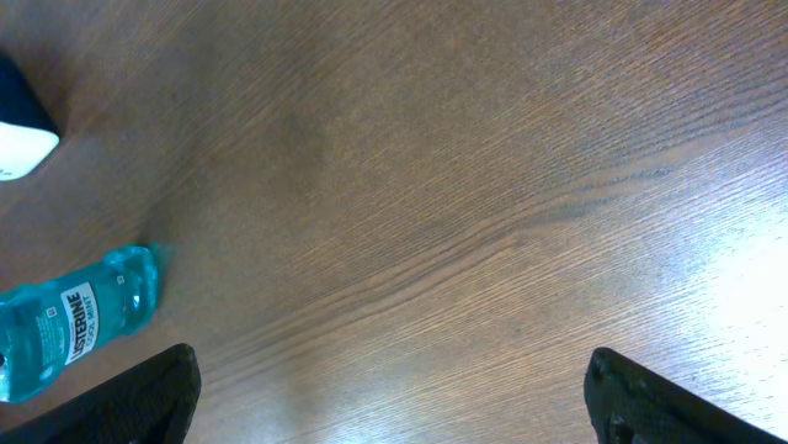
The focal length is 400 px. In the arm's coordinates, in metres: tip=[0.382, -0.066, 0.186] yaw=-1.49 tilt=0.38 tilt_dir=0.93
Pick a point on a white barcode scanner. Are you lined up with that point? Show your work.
White barcode scanner: pixel (28, 130)
Where the gripper would land: (471, 223)
Offset right in the picture ≈ -0.376 m
Offset up in the picture ≈ 0.067 m
Picture right, in the arm's axes = (cos(yaw), sin(yaw)) = (cos(-1.49), sin(-1.49)) = (0.081, -0.997)
Picture up, in the arm's axes = (-sin(yaw), cos(yaw)) = (0.997, 0.081)
Move = offset right × picture right + offset up × picture up = -0.376 × (0.081, -0.997) + 0.067 × (0.997, 0.081) = (0.036, 0.380) m
New position = tip + move = (0.382, -0.066) + (0.036, 0.380) = (0.418, 0.314) m
Distance to move = √(0.036² + 0.380²) = 0.382 m
Lined up (within 0.02 m)? 0.382 ≥ 0.02, so no
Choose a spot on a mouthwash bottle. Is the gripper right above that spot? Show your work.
Mouthwash bottle: pixel (64, 316)
Where the gripper would land: (471, 223)
Offset right in the picture ≈ -0.266 m
Offset up in the picture ≈ -0.064 m
Picture right, in the arm's axes = (cos(yaw), sin(yaw)) = (cos(-1.49), sin(-1.49)) = (0.081, -0.997)
Picture up, in the arm's axes = (-sin(yaw), cos(yaw)) = (0.997, 0.081)
Move = offset right × picture right + offset up × picture up = -0.266 × (0.081, -0.997) + (-0.064) × (0.997, 0.081) = (-0.085, 0.260) m
New position = tip + move = (0.382, -0.066) + (-0.085, 0.260) = (0.297, 0.194) m
Distance to move = √((-0.085)² + 0.260²) = 0.274 m
Lined up (within 0.02 m)? 0.274 ≥ 0.02, so no
